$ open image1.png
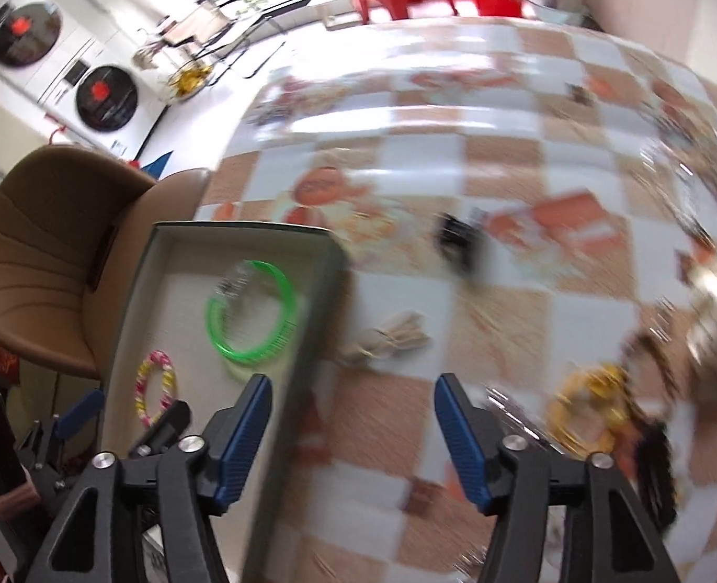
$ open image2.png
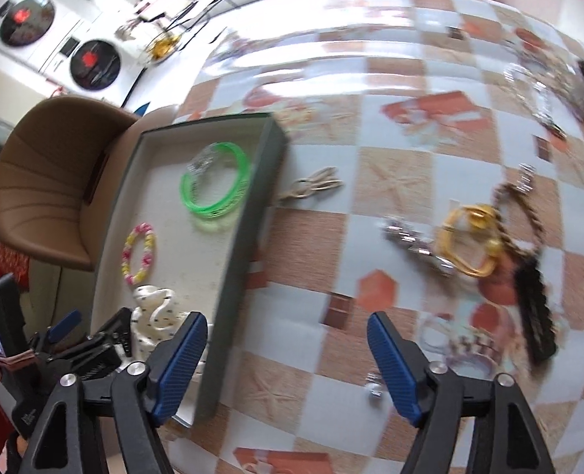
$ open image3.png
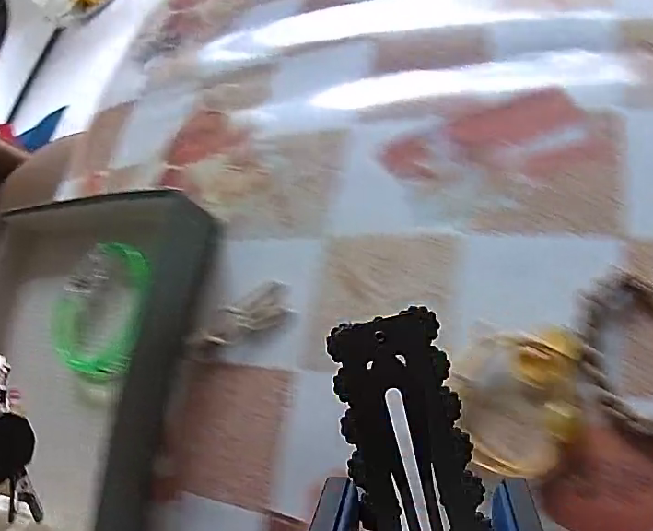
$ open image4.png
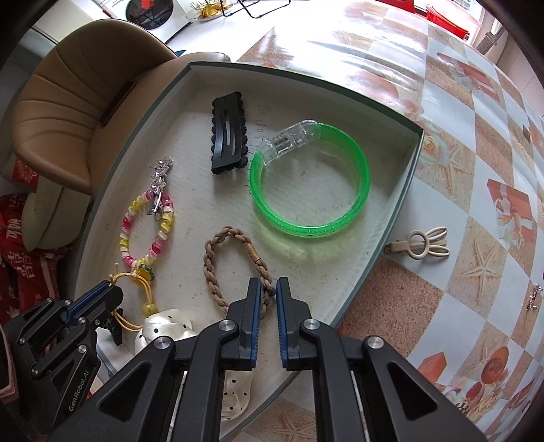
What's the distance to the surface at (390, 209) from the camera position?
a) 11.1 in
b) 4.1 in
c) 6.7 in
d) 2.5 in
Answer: b
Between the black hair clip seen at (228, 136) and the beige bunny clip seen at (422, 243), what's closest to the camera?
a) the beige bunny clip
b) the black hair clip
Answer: a
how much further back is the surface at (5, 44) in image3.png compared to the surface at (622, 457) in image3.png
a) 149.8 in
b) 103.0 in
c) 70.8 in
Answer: c
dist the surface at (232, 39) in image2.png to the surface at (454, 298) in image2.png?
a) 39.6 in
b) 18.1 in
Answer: b
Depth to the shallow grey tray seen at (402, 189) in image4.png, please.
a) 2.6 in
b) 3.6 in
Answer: b
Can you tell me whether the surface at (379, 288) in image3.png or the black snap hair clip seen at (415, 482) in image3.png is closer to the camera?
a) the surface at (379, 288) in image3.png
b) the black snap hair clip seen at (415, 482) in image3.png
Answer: b
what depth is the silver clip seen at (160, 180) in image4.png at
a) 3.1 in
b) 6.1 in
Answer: b
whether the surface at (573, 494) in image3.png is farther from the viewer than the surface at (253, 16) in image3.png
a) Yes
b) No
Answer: b
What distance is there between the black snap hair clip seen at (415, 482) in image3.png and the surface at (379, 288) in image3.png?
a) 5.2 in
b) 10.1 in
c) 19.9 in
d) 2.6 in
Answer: a
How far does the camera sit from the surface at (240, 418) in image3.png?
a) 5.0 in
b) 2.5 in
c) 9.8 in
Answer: c
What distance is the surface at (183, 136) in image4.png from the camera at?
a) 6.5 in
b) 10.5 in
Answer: a
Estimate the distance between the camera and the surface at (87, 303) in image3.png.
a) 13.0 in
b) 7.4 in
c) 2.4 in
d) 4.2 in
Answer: a
